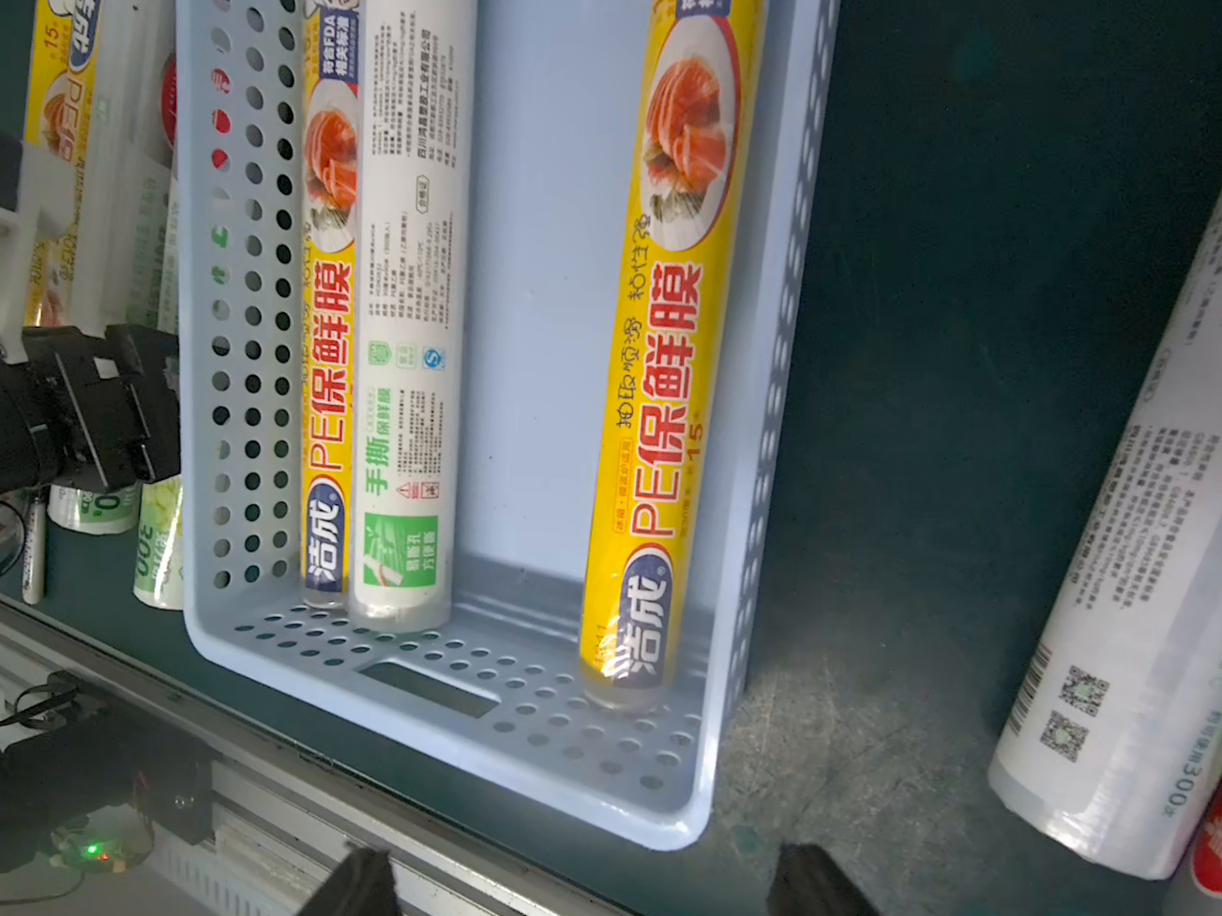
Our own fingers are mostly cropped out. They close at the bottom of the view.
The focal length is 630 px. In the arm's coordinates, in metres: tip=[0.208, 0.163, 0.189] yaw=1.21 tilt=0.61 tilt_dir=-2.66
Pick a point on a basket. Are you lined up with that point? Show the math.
Basket: pixel (490, 707)
Going straight down, the gripper lands at: (722, 701)
Error right in the image ≈ -0.100 m
Error up in the image ≈ -0.026 m
Image right, in the arm's axes = (cos(yaw), sin(yaw)) = (cos(1.21), sin(1.21)) = (0.353, 0.936)
Image up, in the arm's axes = (-sin(yaw), cos(yaw)) = (-0.936, 0.353)
Move = error right × image right + error up × image up = -0.100 × (0.353, 0.936) + (-0.026) × (-0.936, 0.353) = (-0.011, -0.103) m
Goal = tip + move = (0.208, 0.163) + (-0.011, -0.103) = (0.197, 0.060) m
Length of the move = √((-0.011)² + (-0.103)²) = 0.104 m
Lined up (within 0.02 m)? 0.104 ≥ 0.02, so no
